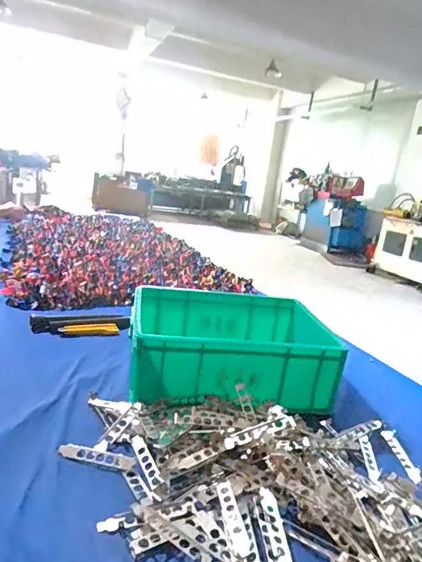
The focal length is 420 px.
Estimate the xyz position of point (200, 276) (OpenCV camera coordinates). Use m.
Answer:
(-0.042, -0.017, 1.688)

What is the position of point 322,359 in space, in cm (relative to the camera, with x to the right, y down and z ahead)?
(21.2, 14.8, 79.9)

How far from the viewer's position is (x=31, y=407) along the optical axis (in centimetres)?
73.1

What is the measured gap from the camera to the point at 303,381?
81.1cm

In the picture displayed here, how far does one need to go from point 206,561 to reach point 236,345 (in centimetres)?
35.9

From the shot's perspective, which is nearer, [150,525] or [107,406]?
[150,525]

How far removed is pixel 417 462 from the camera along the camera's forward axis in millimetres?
716

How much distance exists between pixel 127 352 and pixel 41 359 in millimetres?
191

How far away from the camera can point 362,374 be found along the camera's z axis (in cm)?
104.5

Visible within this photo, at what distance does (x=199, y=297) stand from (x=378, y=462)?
1.726 ft

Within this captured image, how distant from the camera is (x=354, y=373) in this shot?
1.028 m

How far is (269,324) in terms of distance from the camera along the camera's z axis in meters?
1.064

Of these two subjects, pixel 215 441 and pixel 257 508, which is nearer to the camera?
pixel 257 508

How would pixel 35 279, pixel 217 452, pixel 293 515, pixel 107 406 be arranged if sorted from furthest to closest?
1. pixel 35 279
2. pixel 107 406
3. pixel 217 452
4. pixel 293 515

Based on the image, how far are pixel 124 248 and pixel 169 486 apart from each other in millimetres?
1594

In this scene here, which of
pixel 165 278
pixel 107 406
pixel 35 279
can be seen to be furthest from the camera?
pixel 165 278

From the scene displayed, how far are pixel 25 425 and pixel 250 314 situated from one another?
561mm

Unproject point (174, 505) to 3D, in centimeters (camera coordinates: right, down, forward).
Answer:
(-4.8, 29.2, 54.7)

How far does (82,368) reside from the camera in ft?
2.901

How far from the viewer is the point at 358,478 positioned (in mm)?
629

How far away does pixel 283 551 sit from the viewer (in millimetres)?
494

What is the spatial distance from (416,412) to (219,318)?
488mm

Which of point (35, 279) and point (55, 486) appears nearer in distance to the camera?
point (55, 486)
